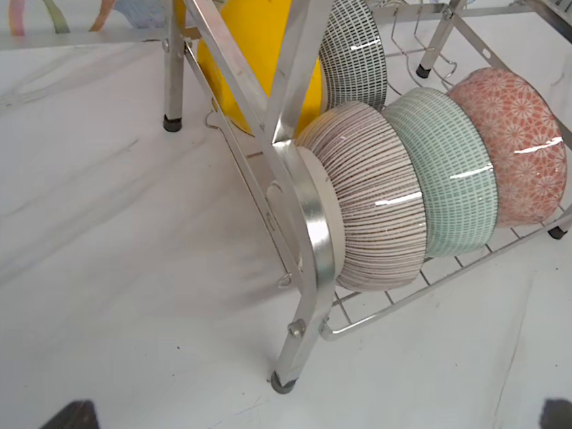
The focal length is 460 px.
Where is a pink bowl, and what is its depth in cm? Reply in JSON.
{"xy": [509, 114], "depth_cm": 29.9}
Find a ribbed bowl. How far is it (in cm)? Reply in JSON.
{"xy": [351, 139], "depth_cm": 24.6}
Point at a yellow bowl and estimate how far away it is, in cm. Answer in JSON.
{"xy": [256, 9], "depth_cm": 29.9}
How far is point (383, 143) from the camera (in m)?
0.243
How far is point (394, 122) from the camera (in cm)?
28.8
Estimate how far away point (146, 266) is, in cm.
33.0
